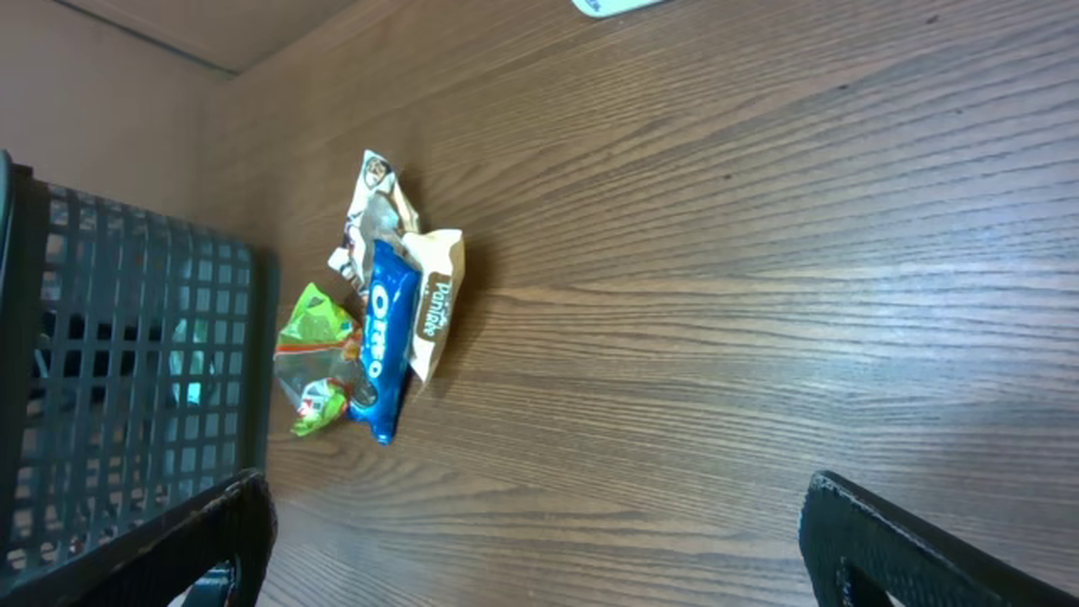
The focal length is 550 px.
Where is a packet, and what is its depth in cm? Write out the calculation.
Pixel: (435, 247)
Endpoints: (433, 232), (440, 353)
Size in the image = sqrt((440 - 433)^2 + (353 - 232)^2) = 121 px
Physical size ≈ 10.7 cm
Depth = focal length * physical size / size in the image = 550 * 10.7 / 121 = 48.6 cm
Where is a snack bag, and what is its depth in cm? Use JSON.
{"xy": [316, 353], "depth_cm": 56.9}
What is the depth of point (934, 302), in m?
0.292
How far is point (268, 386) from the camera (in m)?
0.703
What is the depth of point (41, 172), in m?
0.793
